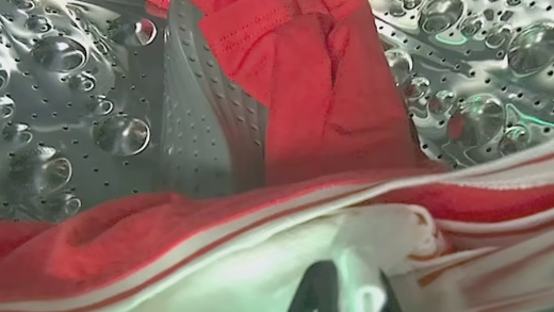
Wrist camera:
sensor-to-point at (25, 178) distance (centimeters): 26.3
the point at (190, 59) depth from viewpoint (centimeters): 26.2
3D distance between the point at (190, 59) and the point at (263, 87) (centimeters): 3.8
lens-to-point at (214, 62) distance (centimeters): 26.1
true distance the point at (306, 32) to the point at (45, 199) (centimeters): 14.5
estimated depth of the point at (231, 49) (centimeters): 26.3
